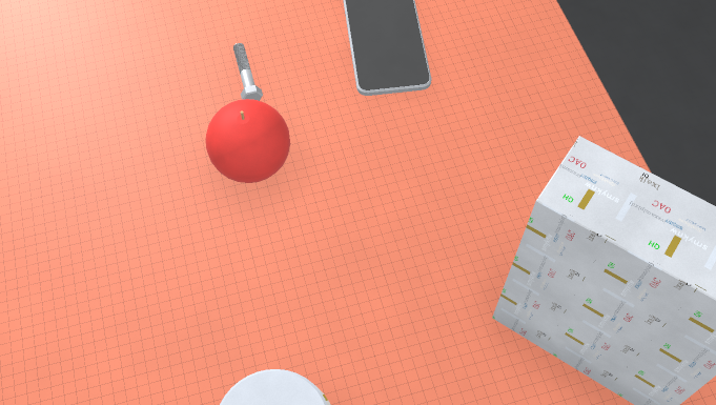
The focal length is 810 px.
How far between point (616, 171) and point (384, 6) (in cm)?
41.2

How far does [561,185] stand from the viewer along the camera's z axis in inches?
20.99

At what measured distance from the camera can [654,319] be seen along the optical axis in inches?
21.71

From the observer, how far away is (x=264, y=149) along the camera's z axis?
0.72 metres

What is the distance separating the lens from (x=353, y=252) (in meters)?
0.74

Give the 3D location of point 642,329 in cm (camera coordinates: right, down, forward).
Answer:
(19.9, 8.9, 57.1)

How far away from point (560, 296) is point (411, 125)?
0.27 meters

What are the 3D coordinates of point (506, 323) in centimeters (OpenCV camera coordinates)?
(12.7, 10.4, 69.9)

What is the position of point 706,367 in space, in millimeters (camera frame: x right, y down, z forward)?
(238, 113, 559)

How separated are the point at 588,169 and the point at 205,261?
35.9 cm

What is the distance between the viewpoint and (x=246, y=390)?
564mm

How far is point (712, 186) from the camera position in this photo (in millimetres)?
1478

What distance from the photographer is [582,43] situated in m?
1.64

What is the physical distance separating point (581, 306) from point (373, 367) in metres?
0.19

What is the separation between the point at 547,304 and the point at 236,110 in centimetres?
32.0

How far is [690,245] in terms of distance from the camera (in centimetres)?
51.1

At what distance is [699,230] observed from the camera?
516 millimetres

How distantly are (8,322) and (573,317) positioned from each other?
0.48 meters
